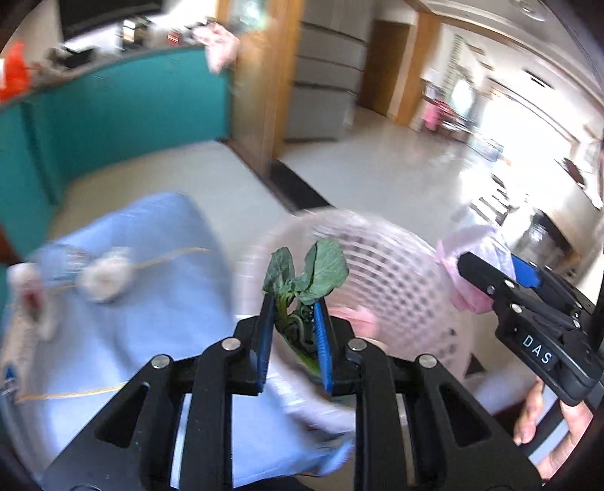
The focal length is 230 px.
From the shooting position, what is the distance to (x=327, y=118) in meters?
1.691

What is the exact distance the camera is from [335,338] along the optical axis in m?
0.082

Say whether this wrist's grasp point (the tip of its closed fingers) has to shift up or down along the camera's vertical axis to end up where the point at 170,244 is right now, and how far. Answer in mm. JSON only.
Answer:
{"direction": "up", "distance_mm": 33}

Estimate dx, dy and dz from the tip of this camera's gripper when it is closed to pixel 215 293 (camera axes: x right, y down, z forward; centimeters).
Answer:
(-8.7, 2.2, 11.9)

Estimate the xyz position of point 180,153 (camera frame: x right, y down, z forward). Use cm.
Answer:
(-77.1, -61.6, 138.7)

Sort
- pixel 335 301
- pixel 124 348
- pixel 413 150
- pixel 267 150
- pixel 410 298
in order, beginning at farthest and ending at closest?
pixel 413 150 → pixel 267 150 → pixel 335 301 → pixel 410 298 → pixel 124 348

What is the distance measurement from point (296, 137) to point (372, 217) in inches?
62.63

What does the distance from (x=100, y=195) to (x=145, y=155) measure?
44.6 cm

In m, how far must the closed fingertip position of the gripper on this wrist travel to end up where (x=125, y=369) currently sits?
0.196

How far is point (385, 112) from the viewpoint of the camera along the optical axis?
358.9 centimetres

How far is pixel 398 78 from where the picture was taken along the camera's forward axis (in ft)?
9.977

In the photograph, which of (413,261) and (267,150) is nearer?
(413,261)

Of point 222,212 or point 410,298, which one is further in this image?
point 222,212

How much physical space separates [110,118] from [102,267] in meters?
1.420

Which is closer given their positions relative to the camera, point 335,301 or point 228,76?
point 335,301

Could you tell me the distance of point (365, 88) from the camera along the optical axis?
3.705m

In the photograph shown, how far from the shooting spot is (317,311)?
10.1 centimetres

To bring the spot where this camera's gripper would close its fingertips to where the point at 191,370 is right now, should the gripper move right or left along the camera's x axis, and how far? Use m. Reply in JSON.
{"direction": "left", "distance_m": 0.035}

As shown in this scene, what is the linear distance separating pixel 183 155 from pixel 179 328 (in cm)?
149.3

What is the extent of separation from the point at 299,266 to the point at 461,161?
383.6cm

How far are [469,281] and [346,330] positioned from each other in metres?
0.100

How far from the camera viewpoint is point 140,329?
199 millimetres

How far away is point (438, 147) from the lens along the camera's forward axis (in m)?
2.897

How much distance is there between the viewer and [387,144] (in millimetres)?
2260

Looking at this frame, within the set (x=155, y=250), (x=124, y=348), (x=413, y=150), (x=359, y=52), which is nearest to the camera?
(x=124, y=348)

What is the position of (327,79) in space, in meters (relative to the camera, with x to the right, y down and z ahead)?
(0.267, -1.232, 1.425)

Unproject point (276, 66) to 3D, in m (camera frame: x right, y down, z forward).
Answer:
(-0.072, -0.796, 0.822)
